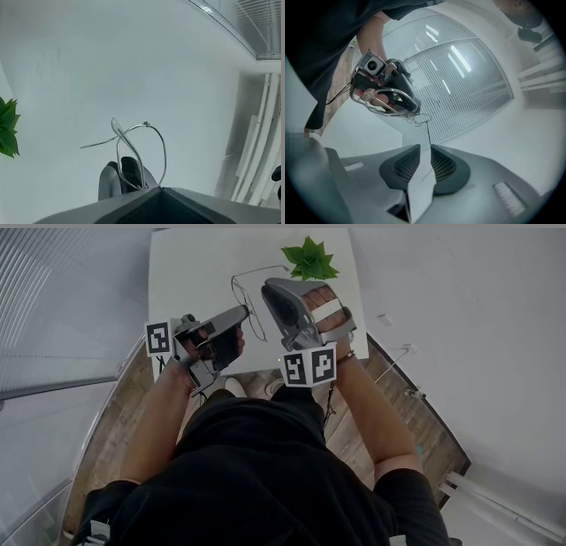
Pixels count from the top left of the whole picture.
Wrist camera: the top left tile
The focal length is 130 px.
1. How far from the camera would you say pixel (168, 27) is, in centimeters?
63.9 centimeters
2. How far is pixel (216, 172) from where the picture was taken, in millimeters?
1164 millimeters
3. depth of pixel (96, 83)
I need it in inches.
23.3 inches
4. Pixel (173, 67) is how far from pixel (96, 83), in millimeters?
453 millimeters
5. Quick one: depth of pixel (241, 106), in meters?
1.209 meters
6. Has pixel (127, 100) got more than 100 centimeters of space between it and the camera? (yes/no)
no
